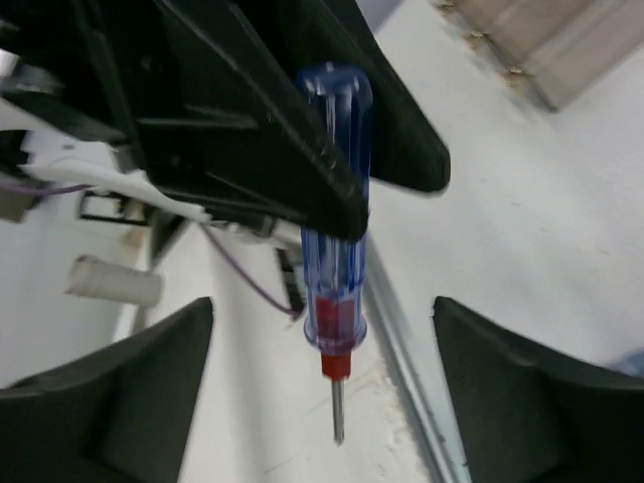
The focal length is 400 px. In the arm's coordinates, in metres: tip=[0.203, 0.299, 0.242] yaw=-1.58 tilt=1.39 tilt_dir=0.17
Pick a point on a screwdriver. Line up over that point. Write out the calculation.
Screwdriver: at (334, 273)
Spot straight below the gripper: (552, 373)
Gap right in the picture ≈ 0.024 m (measured parallel to the ground, though from here the point appears left of the landing spot)
Gap up in the picture ≈ 0.001 m
Picture right, in the arm's axes = (cos(yaw), sin(yaw)) = (cos(-1.58), sin(-1.58)) = (-0.009, -1.000)
Picture up, in the arm's axes = (-sin(yaw), cos(yaw)) = (1.000, -0.009)
Move = gap right · picture right + gap up · picture up = 0.024 · (-0.009, -1.000) + 0.001 · (1.000, -0.009) = (0.001, -0.024) m
Goal = tip + move = (0.203, 0.299) + (0.001, -0.024) = (0.204, 0.275) m
Distance to move = √(0.001² + (-0.024)²) = 0.024 m
Lined up already (within 0.02 m)? 0.024 ≥ 0.02, so no
